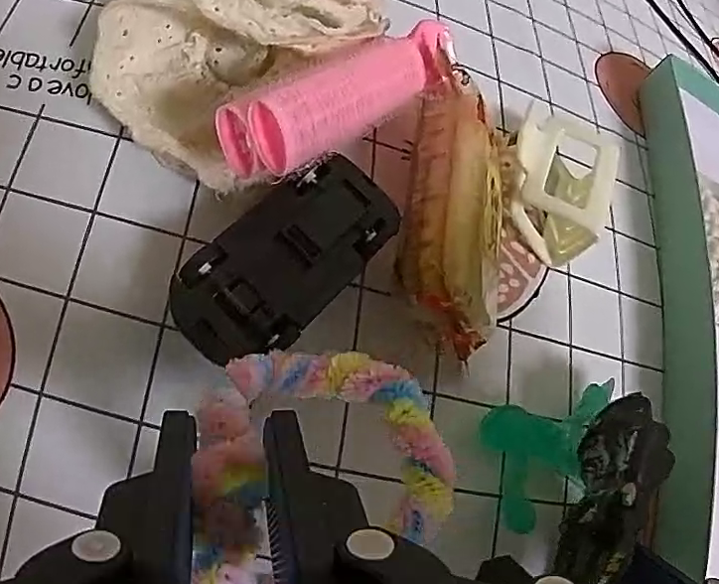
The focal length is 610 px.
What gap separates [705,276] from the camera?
0.23 meters

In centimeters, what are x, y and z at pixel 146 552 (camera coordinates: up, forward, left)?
(-3.7, 7.5, 2.8)

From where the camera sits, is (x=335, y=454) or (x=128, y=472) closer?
(x=128, y=472)

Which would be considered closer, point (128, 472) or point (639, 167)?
point (128, 472)

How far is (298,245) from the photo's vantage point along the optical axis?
0.546ft

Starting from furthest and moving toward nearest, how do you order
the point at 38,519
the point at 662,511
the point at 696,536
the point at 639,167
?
the point at 639,167 → the point at 662,511 → the point at 696,536 → the point at 38,519

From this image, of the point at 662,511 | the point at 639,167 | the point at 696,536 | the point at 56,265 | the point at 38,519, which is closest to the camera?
the point at 38,519

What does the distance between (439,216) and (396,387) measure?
0.06 metres

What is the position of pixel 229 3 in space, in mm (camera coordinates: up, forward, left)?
(92, 177, 38)

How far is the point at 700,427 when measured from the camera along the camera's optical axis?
20.7 centimetres

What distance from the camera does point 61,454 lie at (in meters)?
0.15

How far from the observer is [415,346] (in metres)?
0.20

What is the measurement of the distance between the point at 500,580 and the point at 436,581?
0.10m

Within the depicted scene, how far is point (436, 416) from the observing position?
192 mm

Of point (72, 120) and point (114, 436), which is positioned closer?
point (114, 436)

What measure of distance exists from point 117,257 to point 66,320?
25mm

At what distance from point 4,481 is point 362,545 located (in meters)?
0.11

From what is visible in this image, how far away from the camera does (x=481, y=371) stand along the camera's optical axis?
20.5 cm

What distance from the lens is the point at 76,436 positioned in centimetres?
15.0

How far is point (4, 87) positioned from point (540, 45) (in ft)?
0.82

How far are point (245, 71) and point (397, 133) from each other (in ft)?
0.21

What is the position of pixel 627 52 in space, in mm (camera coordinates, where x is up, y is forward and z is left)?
(138, 322, -167)

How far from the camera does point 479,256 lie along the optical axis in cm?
17.4
